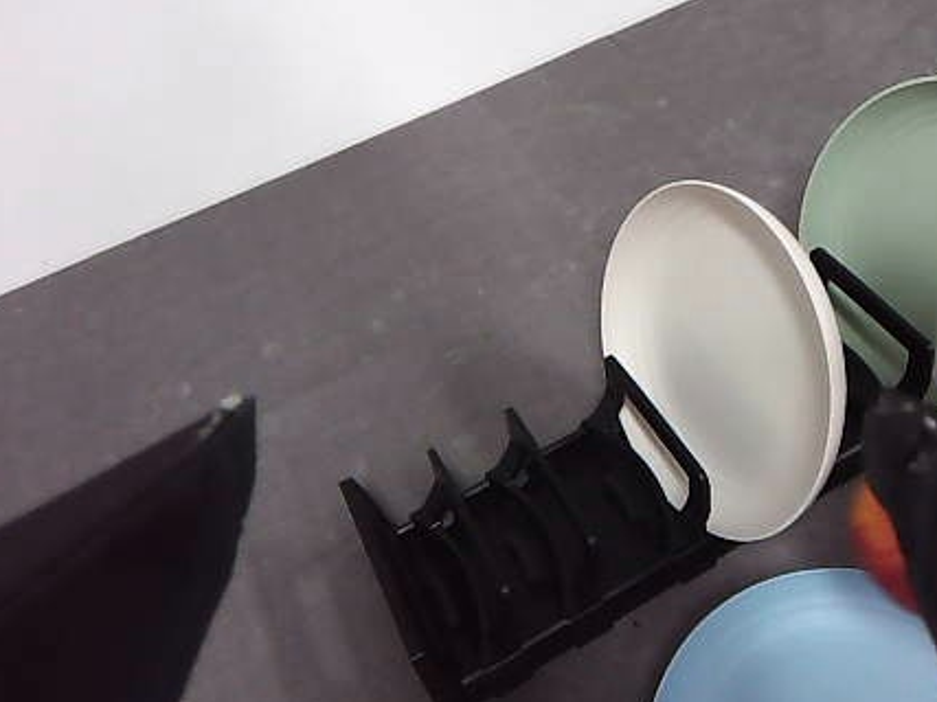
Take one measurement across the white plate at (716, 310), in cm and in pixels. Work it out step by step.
Actual span ≈ 19.3 cm
Edges: (644, 199), (816, 492)
Span in pixels = √((816 - 644)² + (492 - 199)²) = 340 px
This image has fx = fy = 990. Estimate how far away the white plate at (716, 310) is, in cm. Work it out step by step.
Depth = focal length · actual span / span in pixels = 990 · 19.3 / 340 = 56.2 cm
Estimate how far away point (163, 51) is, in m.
0.781
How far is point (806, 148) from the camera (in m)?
0.824
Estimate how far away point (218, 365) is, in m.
0.740
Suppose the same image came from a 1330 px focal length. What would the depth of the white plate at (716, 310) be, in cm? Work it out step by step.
Depth = focal length · actual span / span in pixels = 1330 · 19.3 / 340 = 75.5 cm
